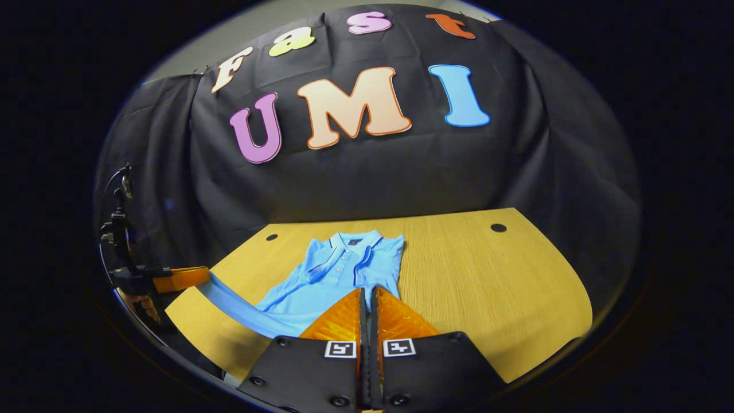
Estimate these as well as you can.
What distance separates the spot at pixel (265, 284) from the camera (inches)? Just the number.
=> 15.4
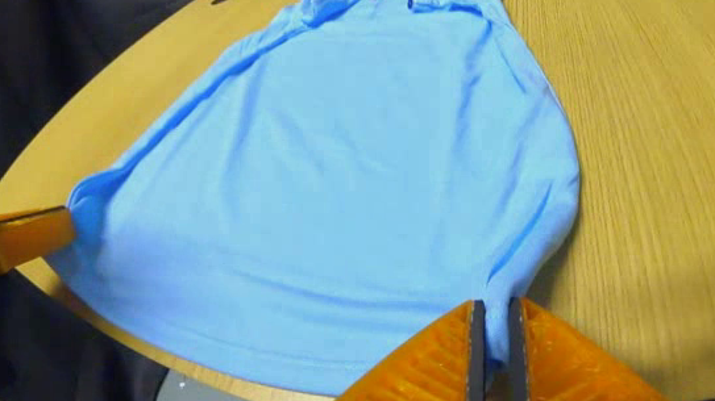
What distance separates the spot at pixel (227, 92) from the camera (inches)? Just the number.
=> 14.8
